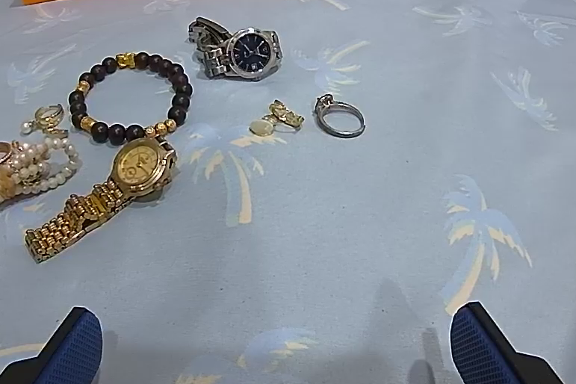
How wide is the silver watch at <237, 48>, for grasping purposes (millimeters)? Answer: Approximately 24 mm
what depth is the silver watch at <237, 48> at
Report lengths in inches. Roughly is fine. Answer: Approximately 8 in
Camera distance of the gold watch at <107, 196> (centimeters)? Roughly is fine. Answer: Approximately 16 cm
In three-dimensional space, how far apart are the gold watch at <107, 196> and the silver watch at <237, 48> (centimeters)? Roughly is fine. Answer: Approximately 10 cm
